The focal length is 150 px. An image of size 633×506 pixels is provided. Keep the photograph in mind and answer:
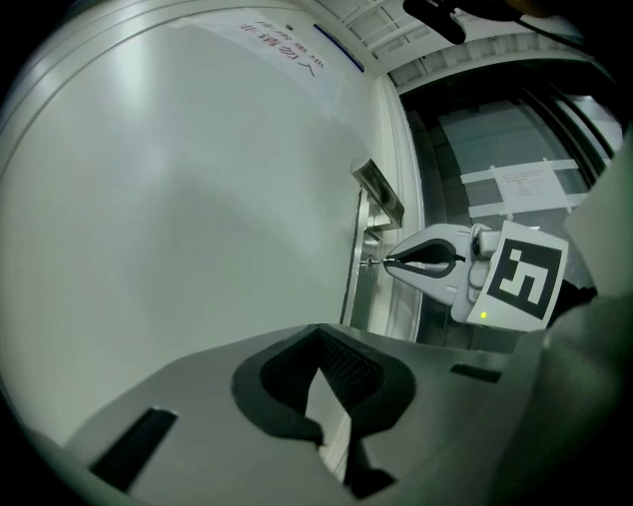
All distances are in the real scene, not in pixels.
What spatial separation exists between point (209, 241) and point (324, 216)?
130 mm

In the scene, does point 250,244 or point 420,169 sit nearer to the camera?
point 250,244

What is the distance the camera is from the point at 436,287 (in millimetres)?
143

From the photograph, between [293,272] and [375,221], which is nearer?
[293,272]

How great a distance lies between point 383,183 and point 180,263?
7.97 inches

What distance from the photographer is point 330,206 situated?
7.55 inches

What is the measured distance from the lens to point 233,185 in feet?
0.371

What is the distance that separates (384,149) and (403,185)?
0.122 metres

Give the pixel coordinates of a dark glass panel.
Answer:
[496,147]

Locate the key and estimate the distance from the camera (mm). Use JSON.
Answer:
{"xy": [374, 261], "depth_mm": 234}

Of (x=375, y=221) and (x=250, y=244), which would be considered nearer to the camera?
(x=250, y=244)

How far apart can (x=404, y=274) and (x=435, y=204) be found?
0.502 meters

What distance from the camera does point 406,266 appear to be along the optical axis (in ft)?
0.576

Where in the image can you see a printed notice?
(292, 53)

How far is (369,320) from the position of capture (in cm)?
22.7

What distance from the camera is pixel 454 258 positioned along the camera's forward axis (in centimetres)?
14.0

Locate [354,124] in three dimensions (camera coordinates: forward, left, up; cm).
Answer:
(25.5, -8.2, 27.4)

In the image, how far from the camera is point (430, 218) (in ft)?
1.551

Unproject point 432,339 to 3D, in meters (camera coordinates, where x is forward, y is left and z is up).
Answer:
(0.363, -0.363, -0.273)

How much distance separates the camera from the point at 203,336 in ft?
0.303
